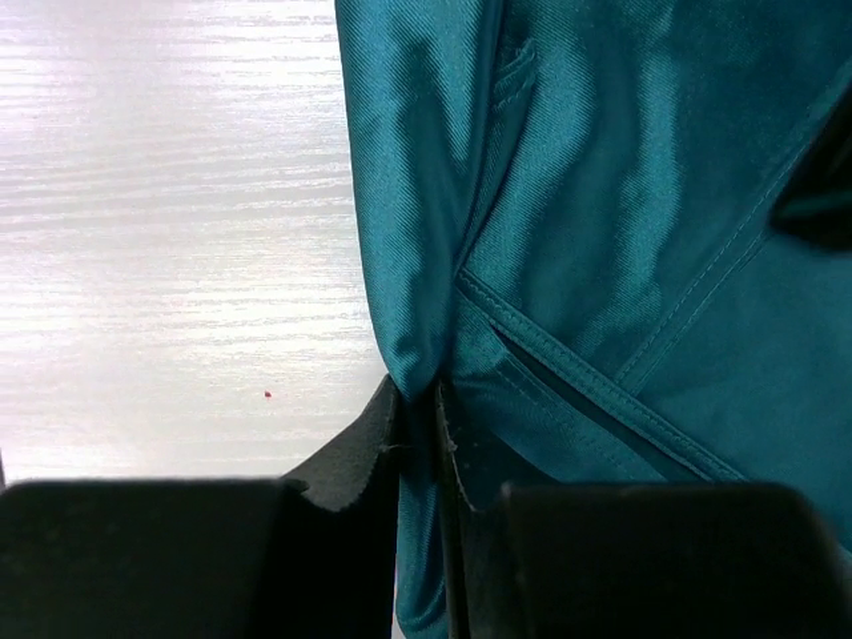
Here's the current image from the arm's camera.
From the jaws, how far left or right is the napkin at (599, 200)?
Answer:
It's 4.9 centimetres right.
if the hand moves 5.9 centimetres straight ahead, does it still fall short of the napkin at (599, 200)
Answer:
no
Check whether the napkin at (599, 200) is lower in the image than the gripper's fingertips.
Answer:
No.
